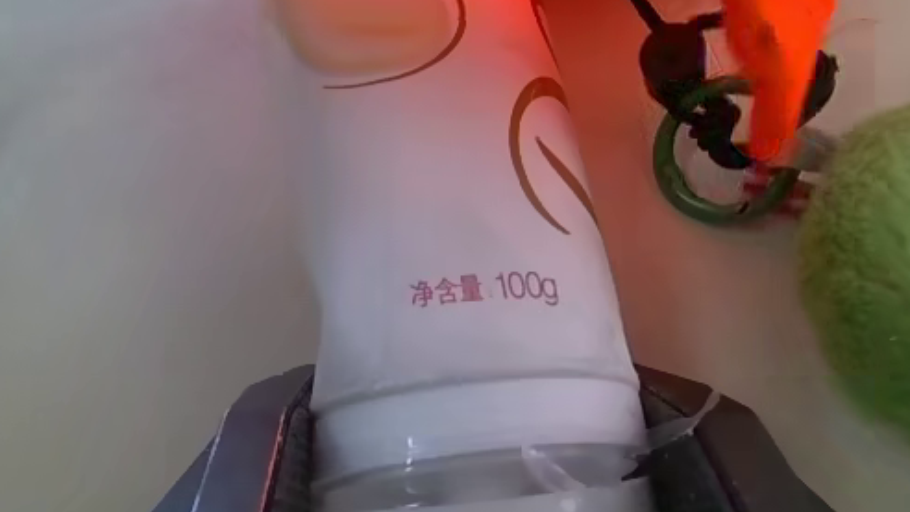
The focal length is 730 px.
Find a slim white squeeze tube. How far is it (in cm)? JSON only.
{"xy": [478, 396], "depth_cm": 7.5}
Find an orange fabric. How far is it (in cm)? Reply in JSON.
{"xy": [768, 17], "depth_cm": 9.0}
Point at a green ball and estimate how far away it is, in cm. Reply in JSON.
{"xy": [896, 270], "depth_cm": 8.8}
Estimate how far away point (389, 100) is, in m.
0.091
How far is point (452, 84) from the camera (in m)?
0.091
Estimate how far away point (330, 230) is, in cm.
8.8
